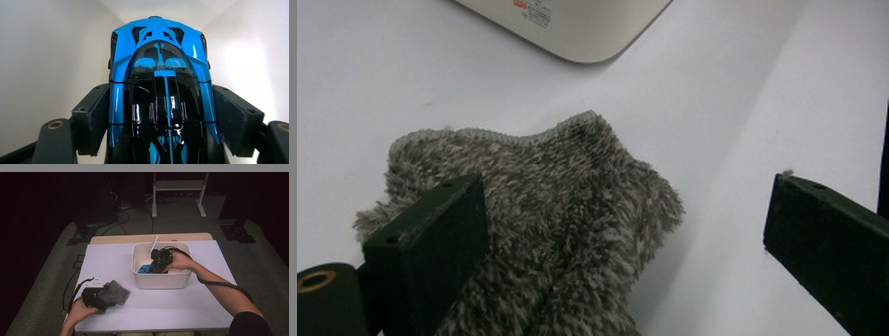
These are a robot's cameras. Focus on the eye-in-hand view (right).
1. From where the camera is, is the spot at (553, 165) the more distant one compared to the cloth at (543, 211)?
yes
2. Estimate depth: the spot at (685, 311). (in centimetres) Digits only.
14.6
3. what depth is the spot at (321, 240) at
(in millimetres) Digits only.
144
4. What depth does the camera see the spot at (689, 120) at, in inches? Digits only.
8.0
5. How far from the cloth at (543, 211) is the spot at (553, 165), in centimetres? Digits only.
4.1
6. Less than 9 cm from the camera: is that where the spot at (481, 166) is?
no
